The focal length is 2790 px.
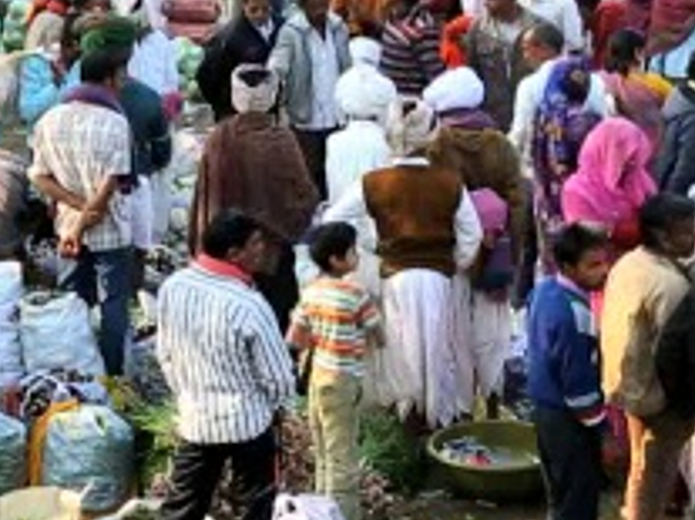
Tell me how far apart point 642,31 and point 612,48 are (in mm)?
1441

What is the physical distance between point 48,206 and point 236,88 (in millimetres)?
1202

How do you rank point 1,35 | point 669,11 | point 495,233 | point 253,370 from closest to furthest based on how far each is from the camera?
point 253,370
point 495,233
point 669,11
point 1,35

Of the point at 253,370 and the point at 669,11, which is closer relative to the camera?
the point at 253,370

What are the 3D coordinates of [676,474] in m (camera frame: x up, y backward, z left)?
(-0.80, -10.39, -1.22)

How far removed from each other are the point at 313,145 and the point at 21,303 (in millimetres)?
2239

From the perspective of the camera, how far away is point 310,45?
12777 mm

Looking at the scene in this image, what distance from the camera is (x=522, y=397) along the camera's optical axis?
1159 cm

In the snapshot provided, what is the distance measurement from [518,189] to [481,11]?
2.12m

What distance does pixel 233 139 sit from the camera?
10992mm

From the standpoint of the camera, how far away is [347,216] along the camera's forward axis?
1112 centimetres

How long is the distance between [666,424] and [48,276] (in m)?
3.49

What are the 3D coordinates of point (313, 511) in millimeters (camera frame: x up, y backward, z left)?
(-905, -10063, 121)

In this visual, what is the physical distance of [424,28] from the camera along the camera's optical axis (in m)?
13.1

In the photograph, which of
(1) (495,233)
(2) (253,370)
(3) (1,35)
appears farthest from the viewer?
(3) (1,35)

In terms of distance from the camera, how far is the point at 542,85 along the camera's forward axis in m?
11.7

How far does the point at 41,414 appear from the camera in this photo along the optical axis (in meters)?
11.0

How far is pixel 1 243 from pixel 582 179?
94.7 inches

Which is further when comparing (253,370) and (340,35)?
(340,35)

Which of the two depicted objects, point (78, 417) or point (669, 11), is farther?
point (669, 11)

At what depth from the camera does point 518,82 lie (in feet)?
42.8

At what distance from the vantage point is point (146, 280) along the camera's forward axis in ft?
41.8

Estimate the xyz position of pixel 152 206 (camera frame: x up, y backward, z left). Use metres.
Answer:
(0.23, -12.00, 0.84)
